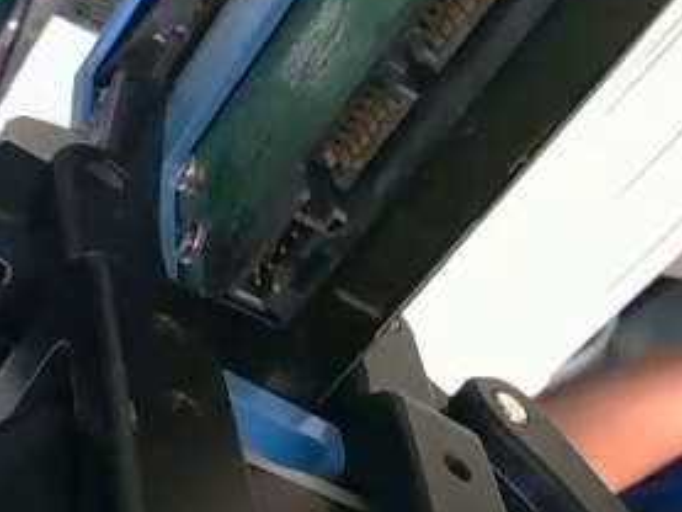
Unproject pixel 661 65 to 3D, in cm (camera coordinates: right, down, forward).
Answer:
(15.4, -9.4, 50.3)

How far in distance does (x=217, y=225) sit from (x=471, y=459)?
40 mm

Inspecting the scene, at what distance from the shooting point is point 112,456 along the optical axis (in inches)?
3.09

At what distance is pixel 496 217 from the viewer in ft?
1.788

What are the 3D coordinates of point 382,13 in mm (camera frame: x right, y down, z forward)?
(4, -26, 105)

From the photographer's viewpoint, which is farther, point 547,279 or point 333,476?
point 547,279

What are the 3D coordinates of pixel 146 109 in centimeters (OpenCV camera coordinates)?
(-2.8, -2.1, 13.7)

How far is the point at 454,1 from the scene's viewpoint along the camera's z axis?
0.101 m

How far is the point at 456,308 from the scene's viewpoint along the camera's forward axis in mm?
580

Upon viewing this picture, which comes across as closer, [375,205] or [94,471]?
[94,471]

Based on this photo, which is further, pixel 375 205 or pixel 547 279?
pixel 547 279

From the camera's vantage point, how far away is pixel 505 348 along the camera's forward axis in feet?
1.988

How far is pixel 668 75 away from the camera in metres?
0.507

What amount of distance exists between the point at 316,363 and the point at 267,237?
0.66 inches

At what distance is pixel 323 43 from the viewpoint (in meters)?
0.113

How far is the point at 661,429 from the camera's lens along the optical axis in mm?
813

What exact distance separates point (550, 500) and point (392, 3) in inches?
2.35

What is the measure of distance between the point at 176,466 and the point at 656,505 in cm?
92.2

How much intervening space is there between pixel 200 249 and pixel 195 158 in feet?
0.051

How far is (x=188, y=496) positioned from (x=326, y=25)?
5.9 centimetres

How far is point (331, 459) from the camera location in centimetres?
11.3

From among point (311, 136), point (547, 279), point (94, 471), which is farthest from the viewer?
point (547, 279)

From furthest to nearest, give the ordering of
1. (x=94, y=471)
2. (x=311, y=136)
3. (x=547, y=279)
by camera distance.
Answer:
(x=547, y=279) → (x=311, y=136) → (x=94, y=471)
